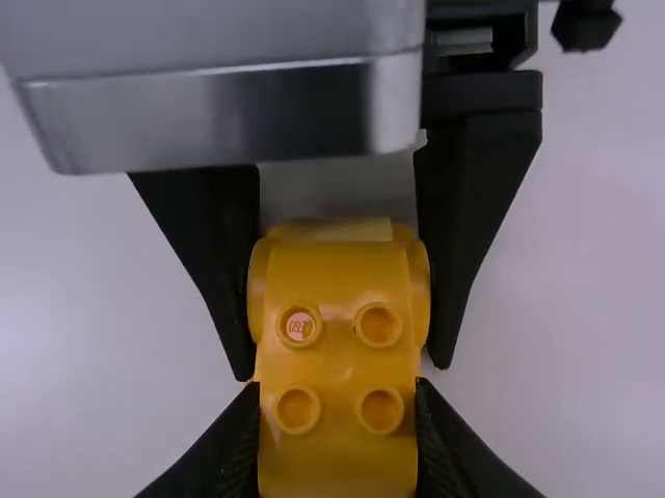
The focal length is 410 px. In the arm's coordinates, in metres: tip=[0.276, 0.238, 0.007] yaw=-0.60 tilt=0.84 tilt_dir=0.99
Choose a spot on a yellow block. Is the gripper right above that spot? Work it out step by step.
Yellow block: pixel (338, 300)
Spot straight below the gripper: (336, 402)
Gap right in the image ≈ 0.001 m
Gap up in the image ≈ 0.020 m
Image right, in the arm's axes = (cos(yaw), sin(yaw)) = (cos(-0.60), sin(-0.60)) = (0.825, -0.565)
Image up, in the arm's axes = (-sin(yaw), cos(yaw)) = (0.565, 0.825)
Move = gap right × image right + gap up × image up = 0.001 × (0.825, -0.565) + 0.020 × (0.565, 0.825) = (0.012, 0.016) m
Goal = tip + move = (0.276, 0.238) + (0.012, 0.016) = (0.288, 0.254) m
Distance to move = √(0.012² + 0.016²) = 0.02000 m
Lined up (within 0.02 m)? 0.02000 ≥ 0.02, so no
